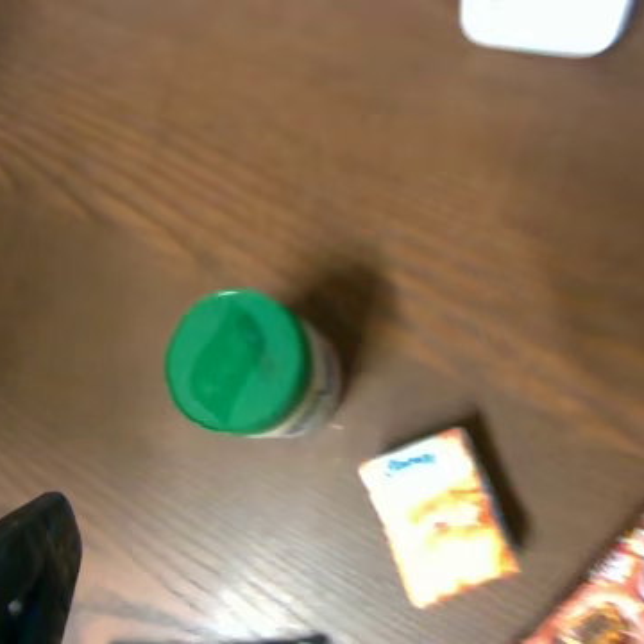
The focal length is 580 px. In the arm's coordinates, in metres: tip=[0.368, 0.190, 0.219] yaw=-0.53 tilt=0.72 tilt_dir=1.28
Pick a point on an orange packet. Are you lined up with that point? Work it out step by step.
Orange packet: at (426, 483)
Where the gripper would land, going straight down: (437, 497)
Offset right in the picture: about -0.004 m
Offset up in the picture: about 0.006 m
Picture right, in the arm's axes = (cos(yaw), sin(yaw)) = (cos(-0.53), sin(-0.53)) = (0.863, -0.506)
Picture up, in the arm's axes = (-sin(yaw), cos(yaw)) = (0.506, 0.863)
Move = offset right * picture right + offset up * picture up = -0.004 * (0.863, -0.506) + 0.006 * (0.506, 0.863) = (0.000, 0.007) m
Goal = tip + move = (0.368, 0.190) + (0.000, 0.007) = (0.368, 0.197) m
Distance to move = sqrt(0.000^2 + 0.007^2) = 0.007 m
Lined up (within 0.02 m)? 0.007 < 0.02, so yes
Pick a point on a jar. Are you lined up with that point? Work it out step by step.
Jar: at (251, 360)
Where the gripper would land, going straight down: (437, 497)
Offset right in the picture: about -0.076 m
Offset up in the picture: about 0.058 m
Picture right, in the arm's axes = (cos(yaw), sin(yaw)) = (cos(-0.53), sin(-0.53)) = (0.863, -0.506)
Picture up, in the arm's axes = (-sin(yaw), cos(yaw)) = (0.506, 0.863)
Move = offset right * picture right + offset up * picture up = -0.076 * (0.863, -0.506) + 0.058 * (0.506, 0.863) = (-0.036, 0.089) m
Goal = tip + move = (0.368, 0.190) + (-0.036, 0.089) = (0.332, 0.279) m
Distance to move = sqrt((-0.036)^2 + 0.089^2) = 0.096 m
Lined up (within 0.02 m)? 0.096 >= 0.02, so no
